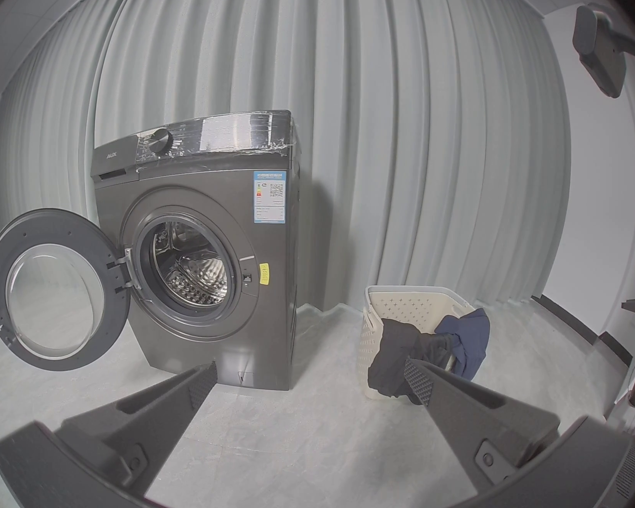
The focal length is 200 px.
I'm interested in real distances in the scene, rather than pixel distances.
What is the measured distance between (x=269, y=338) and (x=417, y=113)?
1.15 meters

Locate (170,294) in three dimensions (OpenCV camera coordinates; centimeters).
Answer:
(-47.6, 12.8, 54.8)

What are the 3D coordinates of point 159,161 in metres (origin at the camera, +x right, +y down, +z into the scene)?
(-0.357, -0.217, 0.359)

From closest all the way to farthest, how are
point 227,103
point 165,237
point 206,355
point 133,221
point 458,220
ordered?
1. point 133,221
2. point 206,355
3. point 165,237
4. point 227,103
5. point 458,220

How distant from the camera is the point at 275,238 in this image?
43.5cm

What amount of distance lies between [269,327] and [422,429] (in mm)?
618

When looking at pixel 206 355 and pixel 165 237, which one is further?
pixel 165 237

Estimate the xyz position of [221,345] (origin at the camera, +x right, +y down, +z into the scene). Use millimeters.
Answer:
(-288, 277, 533)

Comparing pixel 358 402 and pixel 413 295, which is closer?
pixel 358 402

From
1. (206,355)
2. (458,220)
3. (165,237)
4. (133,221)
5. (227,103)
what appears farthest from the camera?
(458,220)

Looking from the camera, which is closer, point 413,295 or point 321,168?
point 413,295

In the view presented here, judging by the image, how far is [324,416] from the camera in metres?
0.54

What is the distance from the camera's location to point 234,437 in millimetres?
434

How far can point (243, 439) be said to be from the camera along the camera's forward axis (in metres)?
0.43

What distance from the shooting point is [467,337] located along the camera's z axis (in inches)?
18.34

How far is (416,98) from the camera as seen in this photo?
79.0 cm

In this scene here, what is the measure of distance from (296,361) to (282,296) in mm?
453

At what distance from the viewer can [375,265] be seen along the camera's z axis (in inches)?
40.84

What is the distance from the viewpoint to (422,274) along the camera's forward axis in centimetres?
110.7

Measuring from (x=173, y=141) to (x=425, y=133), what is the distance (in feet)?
3.38

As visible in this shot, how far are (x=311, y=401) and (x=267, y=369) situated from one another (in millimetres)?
204

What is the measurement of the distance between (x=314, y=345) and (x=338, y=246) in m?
0.50

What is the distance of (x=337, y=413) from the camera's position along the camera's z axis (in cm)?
55.7
